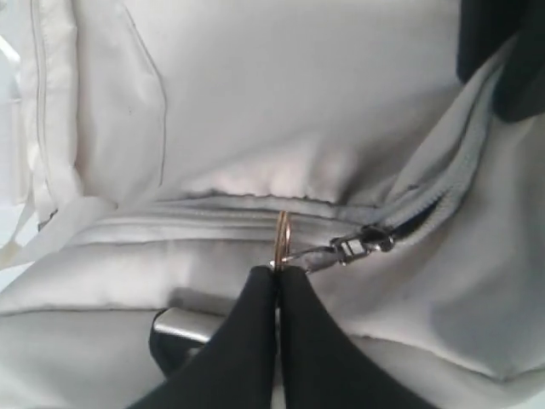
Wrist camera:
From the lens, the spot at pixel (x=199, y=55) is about 27.1 cm away.
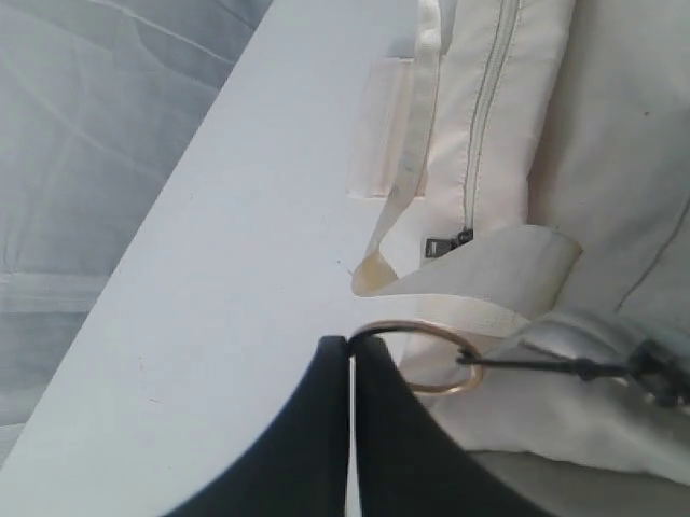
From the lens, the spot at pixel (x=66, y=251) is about 60.0 cm away.
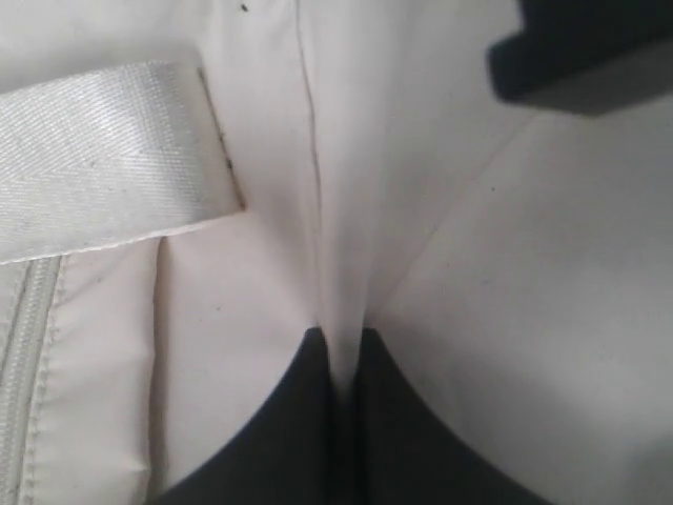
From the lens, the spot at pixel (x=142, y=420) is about 13.6 cm away.
